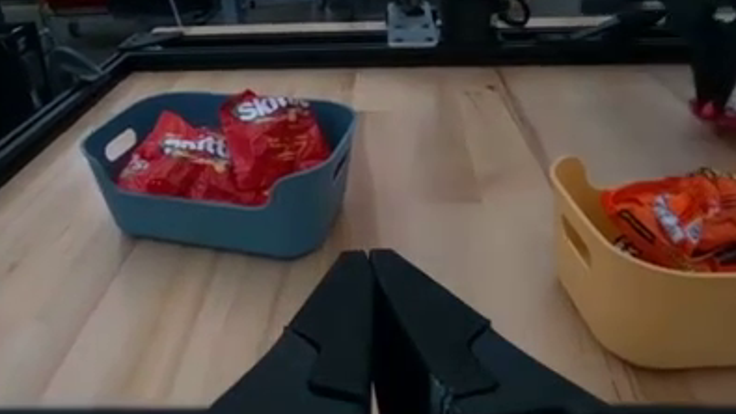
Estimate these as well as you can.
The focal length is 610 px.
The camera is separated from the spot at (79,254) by 34.6 centimetres.
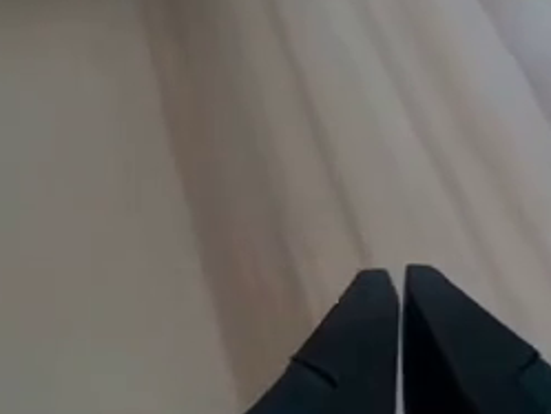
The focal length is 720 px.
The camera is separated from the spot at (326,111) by 25.3 centimetres.
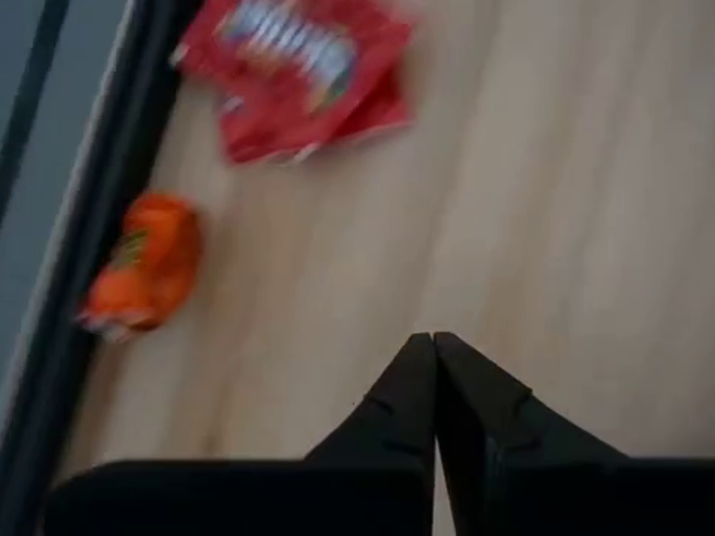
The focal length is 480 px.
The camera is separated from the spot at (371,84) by 19.0 centimetres.
